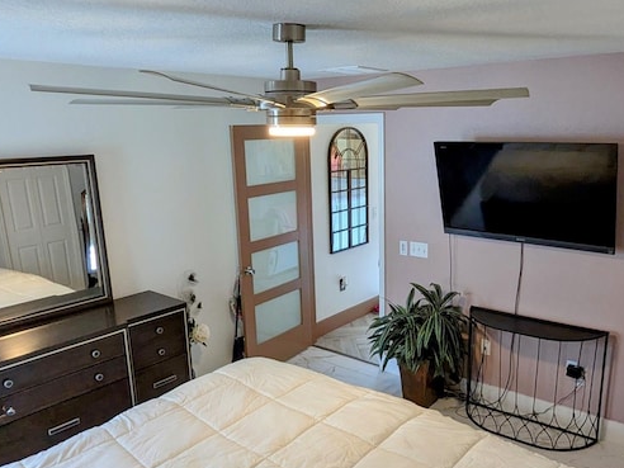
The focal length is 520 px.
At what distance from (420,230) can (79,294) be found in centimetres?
241

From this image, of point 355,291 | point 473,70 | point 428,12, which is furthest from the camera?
point 355,291

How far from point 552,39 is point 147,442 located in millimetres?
2485

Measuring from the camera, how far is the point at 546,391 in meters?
3.54

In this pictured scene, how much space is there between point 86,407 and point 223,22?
2269 mm

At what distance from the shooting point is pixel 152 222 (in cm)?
358

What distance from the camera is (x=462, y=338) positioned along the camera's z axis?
12.4ft

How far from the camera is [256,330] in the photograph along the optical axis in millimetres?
4328

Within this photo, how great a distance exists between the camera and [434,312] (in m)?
3.63

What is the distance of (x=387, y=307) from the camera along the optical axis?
4.24m

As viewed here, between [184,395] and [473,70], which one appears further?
[473,70]

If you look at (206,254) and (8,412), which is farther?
(206,254)

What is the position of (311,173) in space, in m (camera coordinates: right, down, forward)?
(-0.01, -0.55, 4.78)

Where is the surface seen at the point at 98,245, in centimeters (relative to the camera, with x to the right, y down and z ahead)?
(-135, 7, 326)

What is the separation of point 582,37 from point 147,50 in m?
1.96

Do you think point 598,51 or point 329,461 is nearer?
point 329,461

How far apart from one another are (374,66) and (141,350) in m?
2.24

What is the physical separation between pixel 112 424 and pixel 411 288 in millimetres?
2453

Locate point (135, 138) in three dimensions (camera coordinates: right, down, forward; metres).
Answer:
(-1.16, -0.62, 3.43)

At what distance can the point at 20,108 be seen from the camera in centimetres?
288

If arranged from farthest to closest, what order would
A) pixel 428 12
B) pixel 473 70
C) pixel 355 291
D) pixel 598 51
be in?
1. pixel 355 291
2. pixel 473 70
3. pixel 598 51
4. pixel 428 12

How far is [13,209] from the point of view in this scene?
2.92m

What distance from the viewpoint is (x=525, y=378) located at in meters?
3.62
